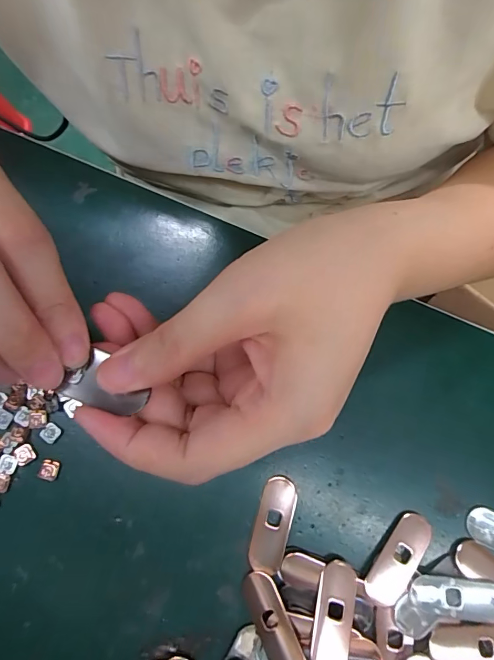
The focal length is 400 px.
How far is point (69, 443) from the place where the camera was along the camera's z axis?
0.237m

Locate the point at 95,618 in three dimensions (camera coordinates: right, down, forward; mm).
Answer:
(-81, 155, 216)

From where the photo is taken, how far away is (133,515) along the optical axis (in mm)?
227

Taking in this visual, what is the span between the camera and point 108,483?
23.2 cm

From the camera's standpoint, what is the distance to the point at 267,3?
6.94 inches

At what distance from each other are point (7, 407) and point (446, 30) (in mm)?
287

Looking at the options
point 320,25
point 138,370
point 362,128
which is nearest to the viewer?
point 138,370

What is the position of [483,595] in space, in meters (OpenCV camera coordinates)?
(0.124, 0.139, 0.210)

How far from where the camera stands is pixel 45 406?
23.9 centimetres

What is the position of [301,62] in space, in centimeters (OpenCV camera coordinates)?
(2.5, -12.3, 18.5)

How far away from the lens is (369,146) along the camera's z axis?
0.678ft

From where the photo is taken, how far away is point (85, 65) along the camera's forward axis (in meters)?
0.217

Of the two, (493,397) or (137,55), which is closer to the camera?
(137,55)

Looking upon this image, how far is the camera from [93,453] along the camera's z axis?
23.7 centimetres

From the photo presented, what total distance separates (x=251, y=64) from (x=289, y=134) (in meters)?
0.037

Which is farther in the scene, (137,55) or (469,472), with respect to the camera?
(469,472)

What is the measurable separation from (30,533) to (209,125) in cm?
25.3

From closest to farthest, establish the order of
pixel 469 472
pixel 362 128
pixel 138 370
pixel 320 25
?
1. pixel 138 370
2. pixel 320 25
3. pixel 362 128
4. pixel 469 472

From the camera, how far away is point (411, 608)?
20.8 cm

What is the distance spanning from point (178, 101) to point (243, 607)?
0.918 feet

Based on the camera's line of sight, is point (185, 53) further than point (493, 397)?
No

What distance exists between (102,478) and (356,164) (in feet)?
0.746

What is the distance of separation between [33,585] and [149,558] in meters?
0.063
